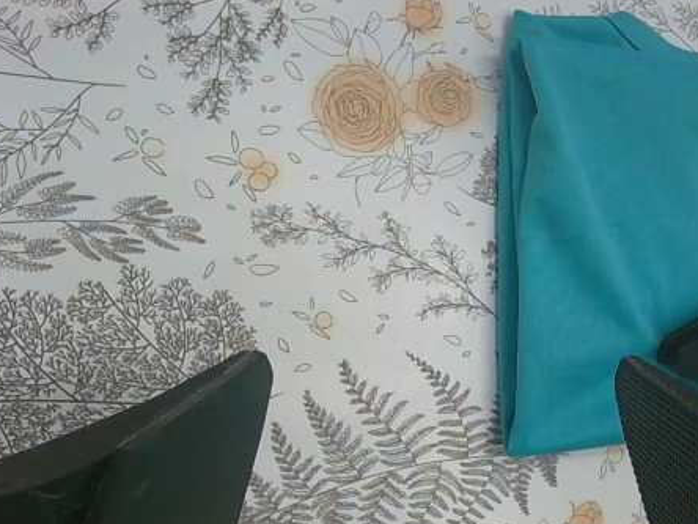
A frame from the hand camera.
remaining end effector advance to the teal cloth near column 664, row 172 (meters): 0.147
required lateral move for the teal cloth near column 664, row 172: right
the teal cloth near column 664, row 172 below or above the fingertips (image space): above
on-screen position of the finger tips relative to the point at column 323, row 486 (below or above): above
